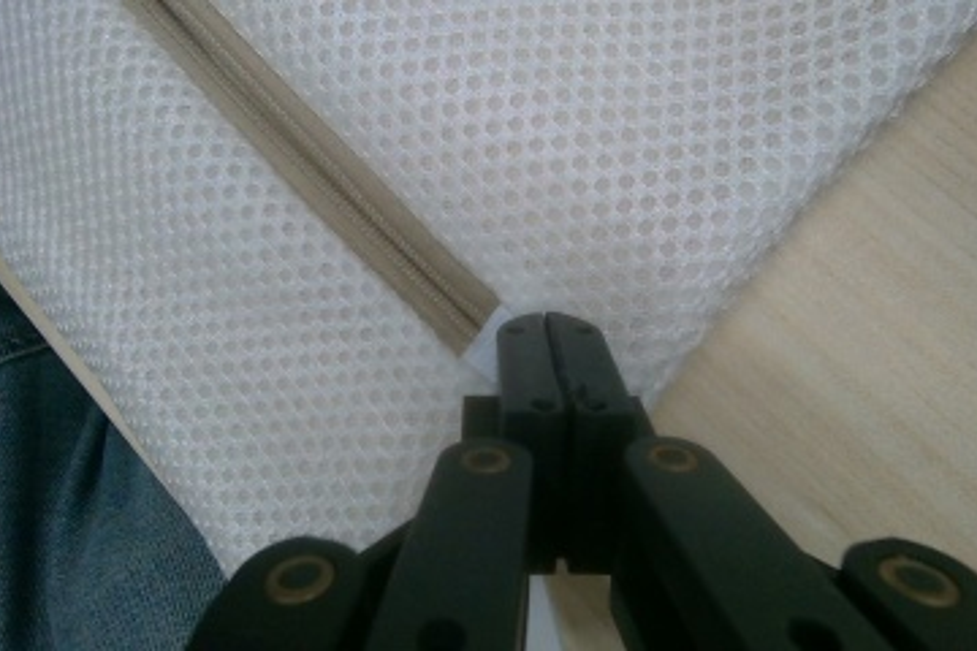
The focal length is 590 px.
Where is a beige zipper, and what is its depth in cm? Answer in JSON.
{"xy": [313, 158], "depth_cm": 12.1}
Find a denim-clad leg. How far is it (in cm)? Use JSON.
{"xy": [66, 562], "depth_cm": 17.1}
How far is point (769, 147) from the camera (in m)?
0.105
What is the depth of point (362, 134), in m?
0.120
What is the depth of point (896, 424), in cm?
10.0
